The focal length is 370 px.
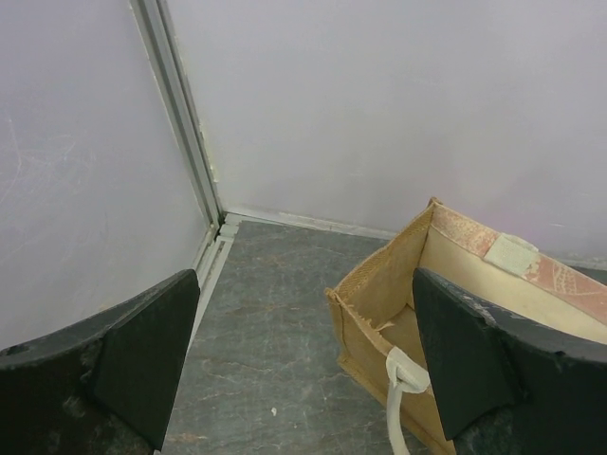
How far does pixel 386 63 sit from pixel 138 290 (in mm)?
457

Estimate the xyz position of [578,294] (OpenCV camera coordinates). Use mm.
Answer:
(250, 63, 340)

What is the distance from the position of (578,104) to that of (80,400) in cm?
56.3

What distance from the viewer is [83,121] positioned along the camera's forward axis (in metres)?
0.388

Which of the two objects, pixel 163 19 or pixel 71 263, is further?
pixel 163 19

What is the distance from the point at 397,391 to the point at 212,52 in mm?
466

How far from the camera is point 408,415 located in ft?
1.513

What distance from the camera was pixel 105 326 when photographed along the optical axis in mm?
89

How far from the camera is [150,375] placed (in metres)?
0.103

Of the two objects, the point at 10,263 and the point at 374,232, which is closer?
the point at 10,263

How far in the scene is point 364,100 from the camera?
50.2 centimetres

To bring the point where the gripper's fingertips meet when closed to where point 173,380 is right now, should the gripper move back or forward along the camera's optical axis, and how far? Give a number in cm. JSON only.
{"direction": "back", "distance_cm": 2.8}

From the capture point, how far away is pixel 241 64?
19.84 inches

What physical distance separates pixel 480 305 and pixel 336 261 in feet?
1.827

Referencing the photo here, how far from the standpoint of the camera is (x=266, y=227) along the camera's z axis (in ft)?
2.329

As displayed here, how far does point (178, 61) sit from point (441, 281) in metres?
0.507

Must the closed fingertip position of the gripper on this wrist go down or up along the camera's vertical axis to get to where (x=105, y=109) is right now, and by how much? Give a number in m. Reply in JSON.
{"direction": "up", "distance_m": 0.152}

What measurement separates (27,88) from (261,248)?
1.393ft

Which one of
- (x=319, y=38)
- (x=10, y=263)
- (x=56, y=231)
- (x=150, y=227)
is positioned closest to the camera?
(x=10, y=263)

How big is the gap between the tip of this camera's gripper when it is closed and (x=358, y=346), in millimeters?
294

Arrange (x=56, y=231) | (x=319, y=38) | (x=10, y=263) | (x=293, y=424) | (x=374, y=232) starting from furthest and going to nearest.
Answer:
1. (x=374, y=232)
2. (x=293, y=424)
3. (x=319, y=38)
4. (x=56, y=231)
5. (x=10, y=263)

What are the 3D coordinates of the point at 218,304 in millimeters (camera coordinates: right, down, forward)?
(-149, 128, 607)

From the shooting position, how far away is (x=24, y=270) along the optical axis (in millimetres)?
341

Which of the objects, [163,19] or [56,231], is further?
[163,19]

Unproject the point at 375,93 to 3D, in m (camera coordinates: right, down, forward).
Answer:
(0.088, -0.178, 0.492)

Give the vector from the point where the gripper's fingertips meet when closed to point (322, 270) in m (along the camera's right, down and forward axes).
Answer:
(0.026, 0.057, 0.496)

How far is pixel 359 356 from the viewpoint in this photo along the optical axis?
441 mm
